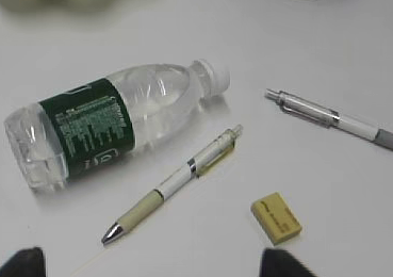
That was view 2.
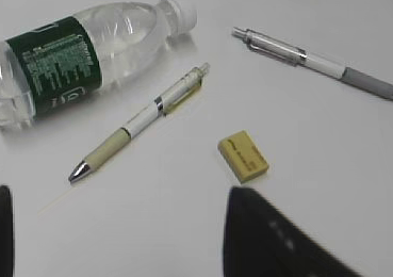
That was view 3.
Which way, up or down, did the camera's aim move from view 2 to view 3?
down

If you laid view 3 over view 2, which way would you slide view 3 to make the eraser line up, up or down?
down

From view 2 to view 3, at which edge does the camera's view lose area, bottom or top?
top

